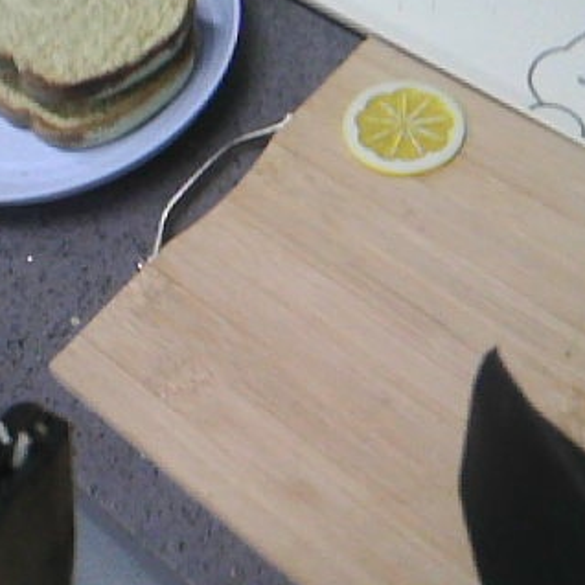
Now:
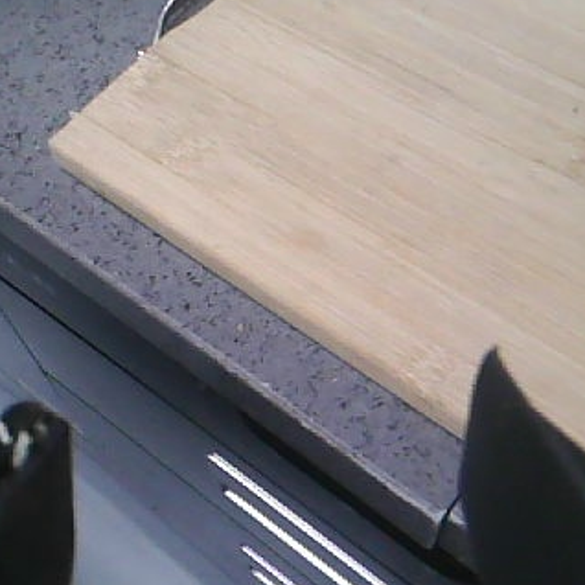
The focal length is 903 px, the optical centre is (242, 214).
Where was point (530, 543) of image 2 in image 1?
on the gripper
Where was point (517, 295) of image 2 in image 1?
hidden
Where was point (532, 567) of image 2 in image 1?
on the gripper
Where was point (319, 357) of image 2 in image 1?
out of view
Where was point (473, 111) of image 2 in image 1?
[466, 350]
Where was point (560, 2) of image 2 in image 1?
[556, 226]
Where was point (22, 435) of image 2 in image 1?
on the gripper
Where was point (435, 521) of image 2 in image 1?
out of view
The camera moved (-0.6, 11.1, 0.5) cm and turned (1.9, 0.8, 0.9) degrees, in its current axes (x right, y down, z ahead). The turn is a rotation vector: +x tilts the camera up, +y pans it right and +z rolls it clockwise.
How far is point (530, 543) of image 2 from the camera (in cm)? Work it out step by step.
Match in image 1: it moves with the camera, so can't triangulate
Depth ≈ 9.0 cm
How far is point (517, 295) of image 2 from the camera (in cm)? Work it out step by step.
Match in image 1: hidden, so can't triangulate
Depth ≈ 32.7 cm
